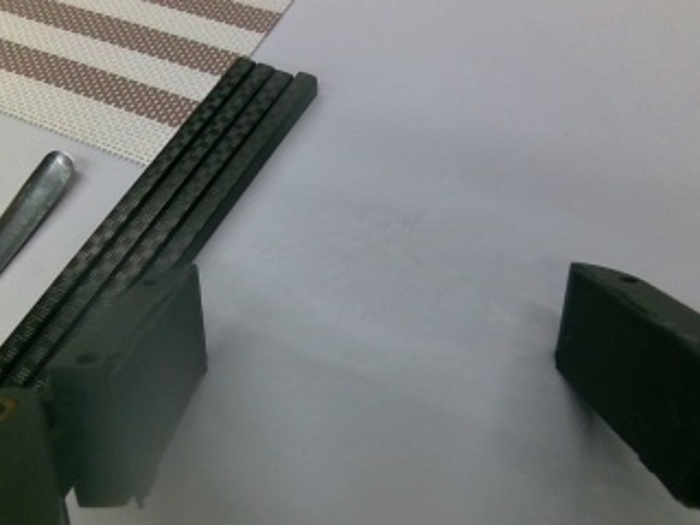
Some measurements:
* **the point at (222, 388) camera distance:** 0.100 m
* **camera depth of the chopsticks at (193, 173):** 0.120 m
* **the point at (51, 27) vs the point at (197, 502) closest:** The point at (197, 502)
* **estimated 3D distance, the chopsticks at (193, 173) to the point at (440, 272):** 0.067 m
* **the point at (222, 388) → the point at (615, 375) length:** 0.074 m
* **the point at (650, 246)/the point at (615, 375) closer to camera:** The point at (615, 375)
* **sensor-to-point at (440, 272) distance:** 0.114 m
